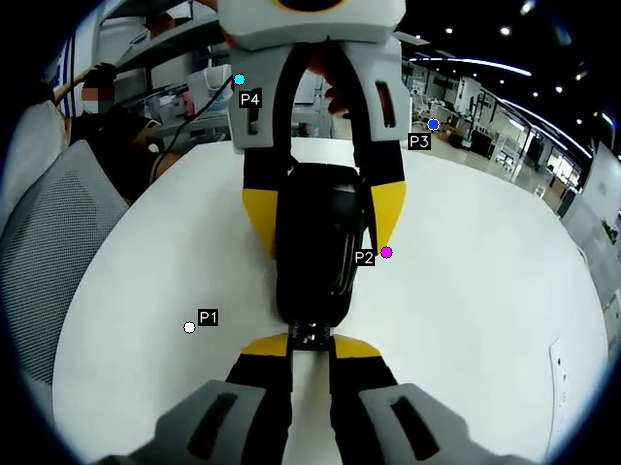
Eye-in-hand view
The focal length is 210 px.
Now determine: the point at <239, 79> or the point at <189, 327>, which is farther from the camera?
the point at <189, 327>
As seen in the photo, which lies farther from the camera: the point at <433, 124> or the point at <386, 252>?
the point at <433, 124>
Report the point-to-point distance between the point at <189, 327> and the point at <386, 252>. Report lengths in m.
around 0.176 m
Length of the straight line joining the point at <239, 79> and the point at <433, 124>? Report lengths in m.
around 5.379 m
